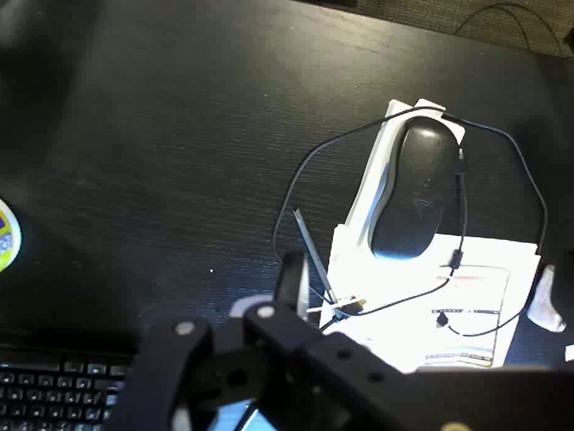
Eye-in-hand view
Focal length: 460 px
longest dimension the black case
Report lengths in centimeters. Approx. 15.7 centimeters
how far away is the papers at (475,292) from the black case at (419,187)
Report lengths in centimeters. Approx. 20.4 centimeters
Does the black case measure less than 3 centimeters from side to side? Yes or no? No
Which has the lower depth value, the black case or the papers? The black case
